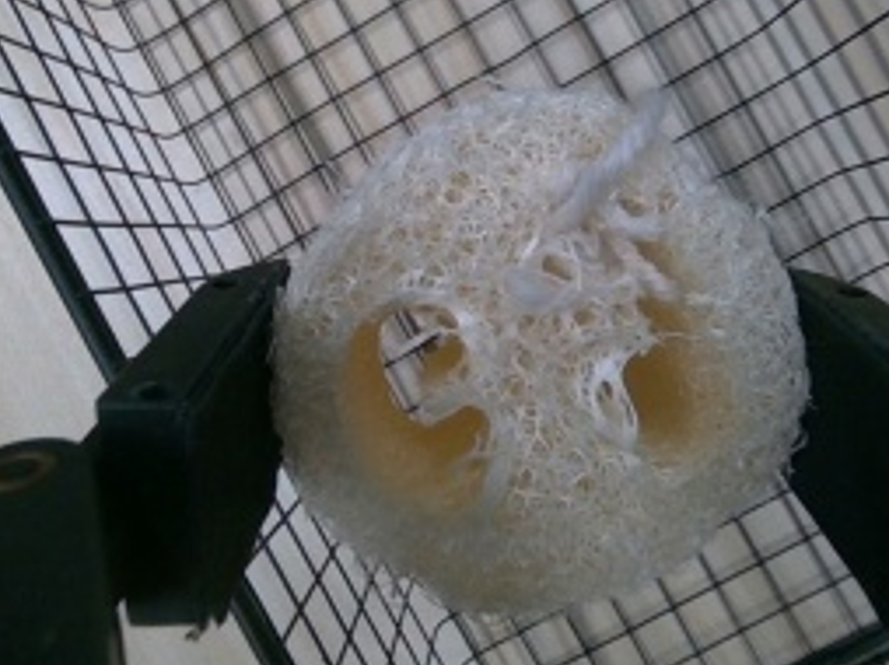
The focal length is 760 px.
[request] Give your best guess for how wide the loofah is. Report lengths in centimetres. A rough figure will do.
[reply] 5 cm.
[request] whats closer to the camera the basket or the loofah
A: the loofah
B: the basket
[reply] A
